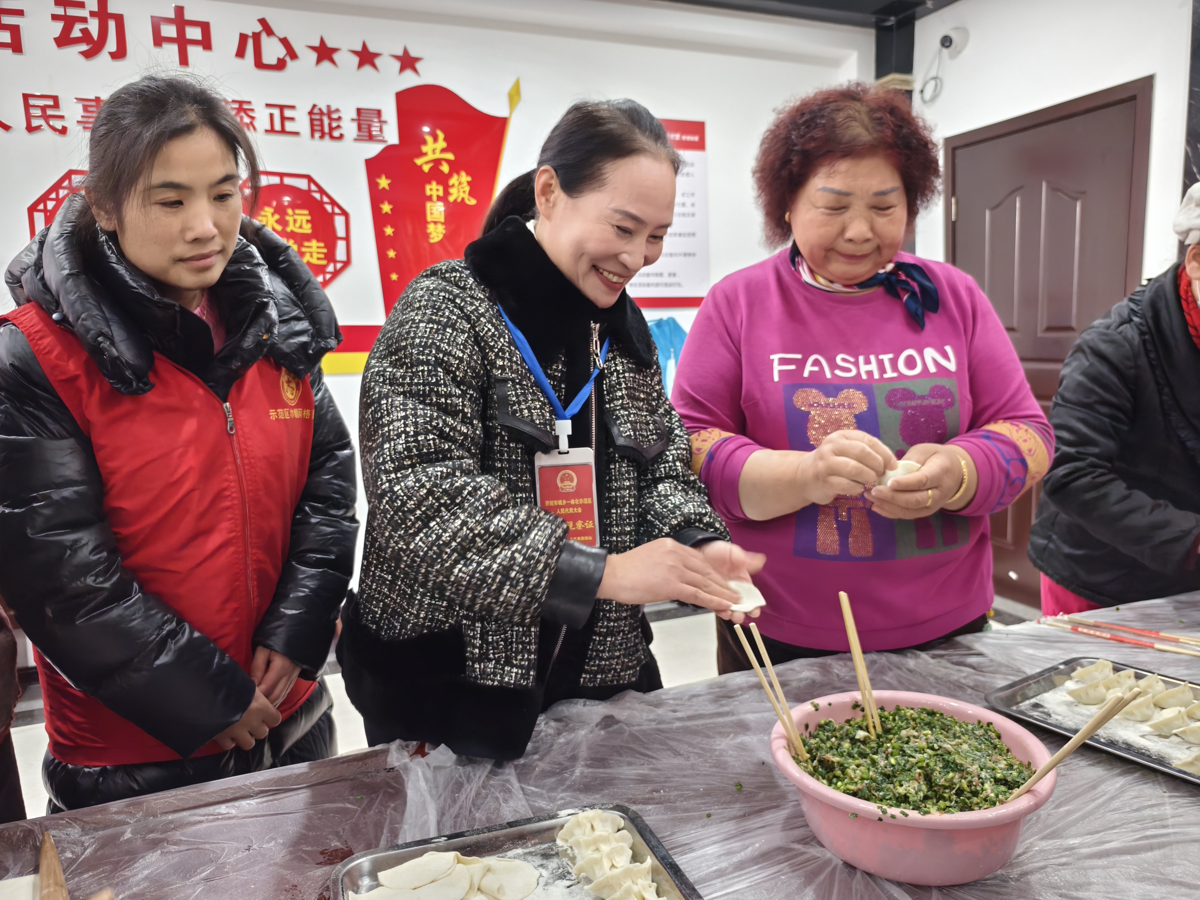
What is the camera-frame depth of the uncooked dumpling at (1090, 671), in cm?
130.6
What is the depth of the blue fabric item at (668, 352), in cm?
385.2
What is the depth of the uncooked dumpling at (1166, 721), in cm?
115.2
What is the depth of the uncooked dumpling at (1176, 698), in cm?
121.2
